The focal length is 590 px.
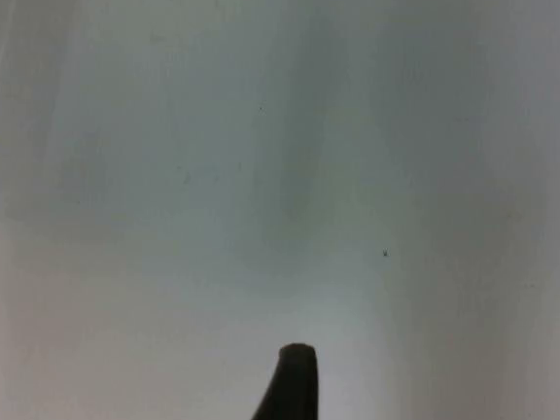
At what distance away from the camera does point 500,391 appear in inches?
11.67

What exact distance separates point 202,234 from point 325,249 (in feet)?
0.217

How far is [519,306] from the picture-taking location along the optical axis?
29.6cm

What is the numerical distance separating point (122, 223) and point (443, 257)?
0.563ft

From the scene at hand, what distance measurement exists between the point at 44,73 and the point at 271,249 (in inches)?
6.27

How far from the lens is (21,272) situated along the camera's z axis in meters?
0.330

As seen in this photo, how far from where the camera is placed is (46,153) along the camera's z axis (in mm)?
331

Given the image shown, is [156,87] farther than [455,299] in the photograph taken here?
Yes

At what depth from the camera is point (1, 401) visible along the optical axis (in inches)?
12.97

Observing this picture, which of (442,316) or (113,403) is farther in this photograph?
(113,403)

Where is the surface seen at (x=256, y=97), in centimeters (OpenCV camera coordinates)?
(-1.3, -6.0, 31.7)

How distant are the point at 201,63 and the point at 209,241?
96mm

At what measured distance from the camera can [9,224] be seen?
332mm

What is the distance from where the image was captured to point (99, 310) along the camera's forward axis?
32.4cm

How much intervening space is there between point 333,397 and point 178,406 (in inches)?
3.29

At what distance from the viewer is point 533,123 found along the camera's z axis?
29.8cm

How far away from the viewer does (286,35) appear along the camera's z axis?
316 mm

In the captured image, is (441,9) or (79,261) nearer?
(441,9)

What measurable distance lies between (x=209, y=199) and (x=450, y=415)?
6.56 inches

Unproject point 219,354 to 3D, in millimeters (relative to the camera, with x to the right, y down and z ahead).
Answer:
(-32, 77, 315)

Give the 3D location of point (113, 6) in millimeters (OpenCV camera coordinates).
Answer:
(-91, -111, 328)
